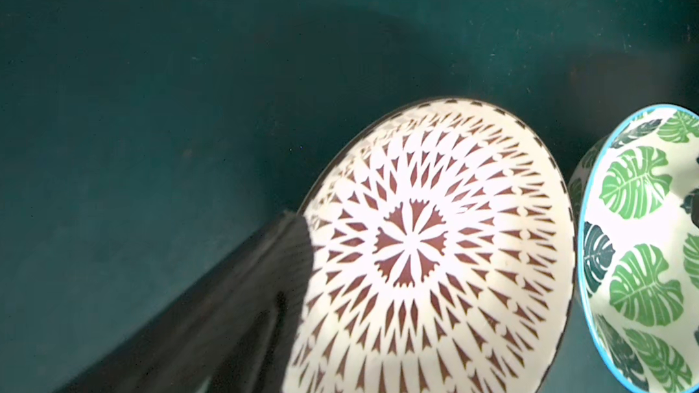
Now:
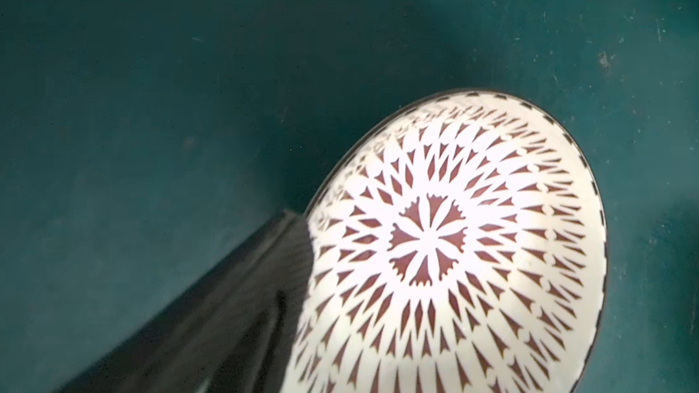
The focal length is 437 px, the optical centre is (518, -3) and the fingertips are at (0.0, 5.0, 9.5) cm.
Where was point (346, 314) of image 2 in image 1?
[334, 311]
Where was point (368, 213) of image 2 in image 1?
[355, 217]
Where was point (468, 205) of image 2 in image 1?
[448, 210]
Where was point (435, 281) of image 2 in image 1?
[417, 283]
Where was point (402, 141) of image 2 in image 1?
[386, 147]
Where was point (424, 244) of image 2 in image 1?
[407, 247]
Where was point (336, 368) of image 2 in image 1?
[325, 360]
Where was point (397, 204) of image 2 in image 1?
[381, 209]
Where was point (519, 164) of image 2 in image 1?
[495, 169]
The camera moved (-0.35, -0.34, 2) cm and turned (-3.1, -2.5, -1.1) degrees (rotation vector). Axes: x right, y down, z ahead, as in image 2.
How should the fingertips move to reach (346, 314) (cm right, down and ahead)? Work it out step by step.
Same point in image 1: (334, 311)
Lens distortion: small
Corrected for the turn = (334, 311) rotated by (3.1, 2.5, 1.1) degrees = (357, 268)
Shift in y = 268 − 314 = -46 px
Pixels from centre = 268 − (-3) = 271 px
Depth = (focal length × move down − pixels from centre × move ahead) ÷ shift = (437 × (-0.34) − 271 × 2) ÷ (-46) = (-148.58 − 542) ÷ (-46) = -690.58 ÷ (-46) = 15.0 cm
Right of the camera ≈ -5.9 cm
Down from the camera ≈ 10.2 cm
From the fingertips = (right, down, depth) − fingertips = (-5.9, 10.2, 15.0) − (0.0, 5.0, 9.5) = (-5.9, 5.2, 5.5) cm
Would closing now pinch that exact spot? no
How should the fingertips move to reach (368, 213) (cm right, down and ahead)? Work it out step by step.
Same point in image 1: (355, 217)
Lens distortion: small
Corrected for the turn = (355, 217) rotated by (3.1, 2.5, 1.1) degrees = (376, 182)
Shift in y = 182 − 213 = -31 px
Pixels from centre = 182 − (-3) = 185 px
Depth = (focal length × move down − pixels from centre × move ahead) ÷ shift = (437 × (-0.34) − 185 × 2) ÷ (-31) = (-148.58 − 370) ÷ (-31) = -518.58 ÷ (-31) = 16.7 cm
Right of the camera ≈ -5.7 cm
Down from the camera ≈ 7.8 cm
From the fingertips = (right, down, depth) − fingertips = (-5.7, 7.8, 16.7) − (0.0, 5.0, 9.5) = (-5.7, 2.8, 7.2) cm
Would closing now pinch that exact spot? no
